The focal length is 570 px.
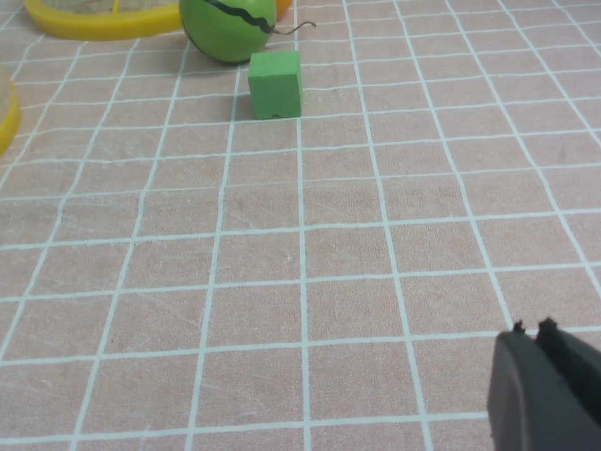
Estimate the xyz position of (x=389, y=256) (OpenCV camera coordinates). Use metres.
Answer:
(0.050, 0.017, 0.316)

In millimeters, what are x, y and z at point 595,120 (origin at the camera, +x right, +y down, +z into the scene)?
(207, -74, 400)

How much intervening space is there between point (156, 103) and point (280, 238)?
189 millimetres

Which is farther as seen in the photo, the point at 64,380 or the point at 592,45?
the point at 592,45

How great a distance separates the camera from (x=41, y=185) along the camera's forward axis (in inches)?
14.96

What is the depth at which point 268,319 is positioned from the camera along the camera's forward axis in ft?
0.94

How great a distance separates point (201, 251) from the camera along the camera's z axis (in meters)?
0.33

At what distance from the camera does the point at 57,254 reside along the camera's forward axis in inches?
13.04

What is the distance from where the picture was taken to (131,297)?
11.98 inches

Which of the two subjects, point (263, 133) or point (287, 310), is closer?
point (287, 310)

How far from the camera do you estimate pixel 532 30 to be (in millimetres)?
506

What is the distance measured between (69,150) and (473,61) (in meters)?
0.32

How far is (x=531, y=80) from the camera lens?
1.457 feet

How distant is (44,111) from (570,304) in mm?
397

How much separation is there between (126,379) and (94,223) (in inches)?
4.70

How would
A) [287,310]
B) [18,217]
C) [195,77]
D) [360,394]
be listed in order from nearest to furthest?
[360,394]
[287,310]
[18,217]
[195,77]

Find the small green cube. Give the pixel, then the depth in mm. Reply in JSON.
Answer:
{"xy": [274, 84], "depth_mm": 406}

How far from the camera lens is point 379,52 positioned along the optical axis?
1.618ft
